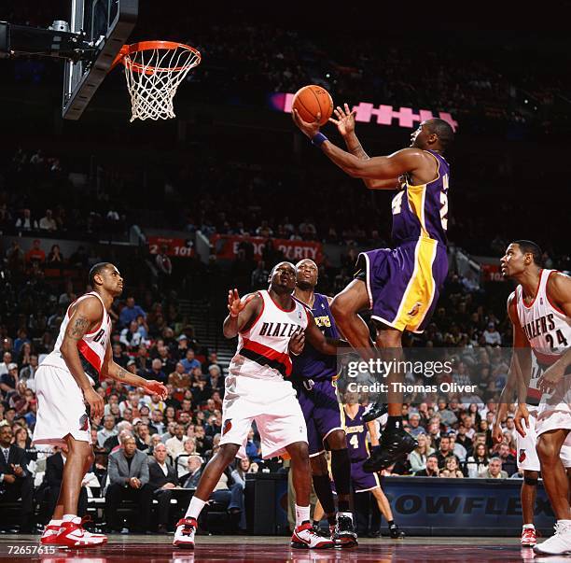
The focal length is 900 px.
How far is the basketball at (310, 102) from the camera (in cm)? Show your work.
Edges: (292, 105), (333, 105)
Real size ≈ 27.4 cm
Size in the image = 333 - 292 = 41 px
Depth = focal length * real size / size in the image = 900 * 27.4 / 41 = 601.5 cm
